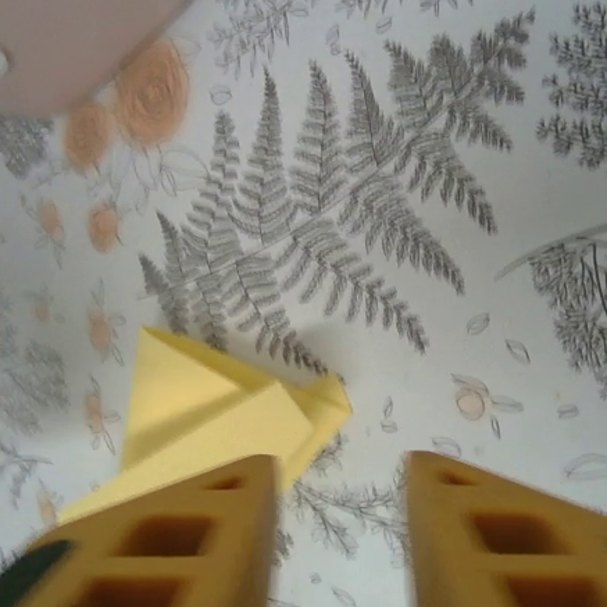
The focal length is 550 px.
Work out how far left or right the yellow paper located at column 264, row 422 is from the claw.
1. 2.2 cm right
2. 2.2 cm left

2

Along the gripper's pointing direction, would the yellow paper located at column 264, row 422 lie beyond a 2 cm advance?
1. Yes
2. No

1

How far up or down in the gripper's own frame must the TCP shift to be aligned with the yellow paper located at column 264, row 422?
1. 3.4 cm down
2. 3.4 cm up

1

